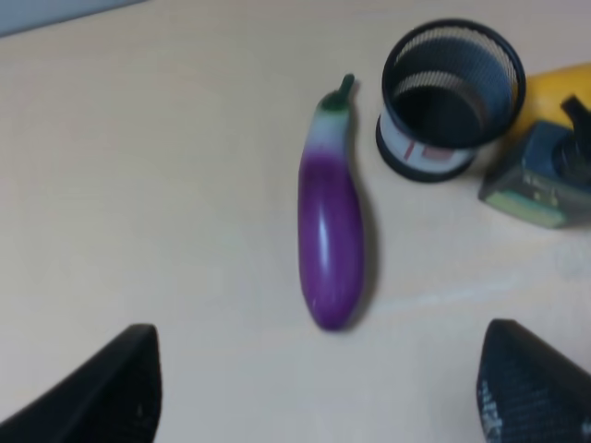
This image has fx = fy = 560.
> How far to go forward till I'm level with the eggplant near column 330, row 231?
About 259 mm, forward only.
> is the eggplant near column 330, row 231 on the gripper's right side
Yep
